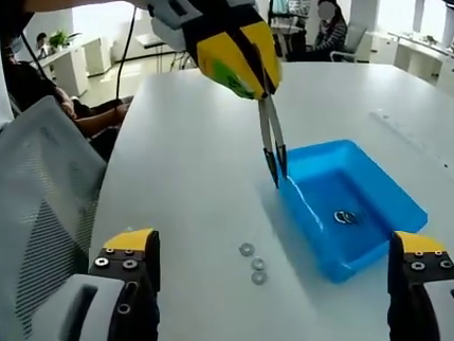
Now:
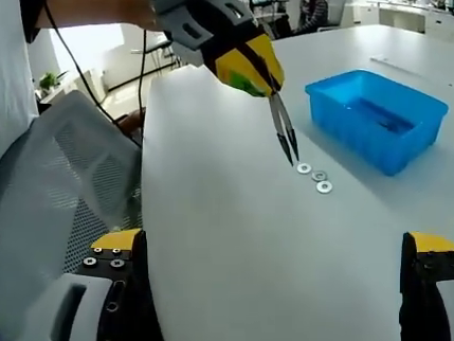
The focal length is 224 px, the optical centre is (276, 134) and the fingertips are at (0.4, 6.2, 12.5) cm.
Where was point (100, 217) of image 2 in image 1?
[59, 231]
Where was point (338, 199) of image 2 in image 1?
[269, 295]
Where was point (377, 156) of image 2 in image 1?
[326, 260]
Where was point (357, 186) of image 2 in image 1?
[294, 287]
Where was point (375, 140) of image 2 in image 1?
[327, 248]
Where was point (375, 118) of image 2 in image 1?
[343, 204]
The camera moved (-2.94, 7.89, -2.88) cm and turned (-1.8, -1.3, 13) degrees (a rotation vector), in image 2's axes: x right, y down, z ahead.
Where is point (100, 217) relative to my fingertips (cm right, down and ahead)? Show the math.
In image 1: (59, 231)
Lens distortion: too large to triangulate
Depth ≈ 18.1 cm
Right of the camera ≈ -19.9 cm
Down from the camera ≈ 9.4 cm
Offset = (right, down, depth) - fingertips = (-19.9, 9.4, 18.1) - (0.4, 6.2, 12.5) = (-20.3, 3.2, 5.6) cm
Is that point where the fingertips would close? no
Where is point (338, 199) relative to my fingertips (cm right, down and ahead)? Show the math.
In image 1: (269, 295)
Lens distortion: too large to triangulate
Depth ≈ 20.4 cm
Right of the camera ≈ 5.9 cm
Down from the camera ≈ 6.3 cm
Offset = (right, down, depth) - fingertips = (5.9, 6.3, 20.4) - (0.4, 6.2, 12.5) = (5.5, 0.1, 7.9) cm
Is that point where the fingertips would close? no
